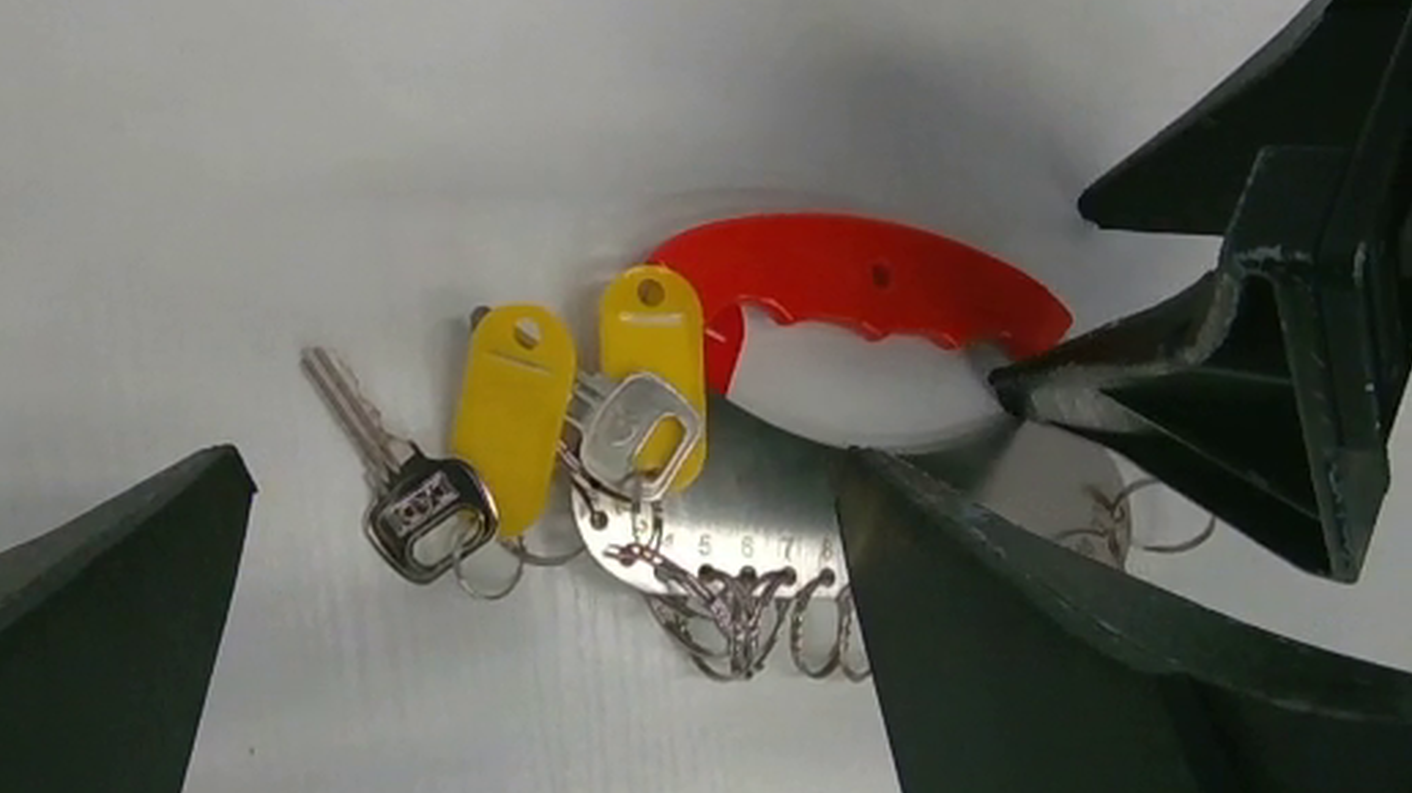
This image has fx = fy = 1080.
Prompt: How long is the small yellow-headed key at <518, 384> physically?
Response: 40mm

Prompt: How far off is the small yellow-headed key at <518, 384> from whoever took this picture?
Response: 212mm

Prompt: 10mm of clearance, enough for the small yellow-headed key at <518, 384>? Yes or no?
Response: no

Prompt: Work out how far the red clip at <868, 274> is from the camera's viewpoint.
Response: 252mm

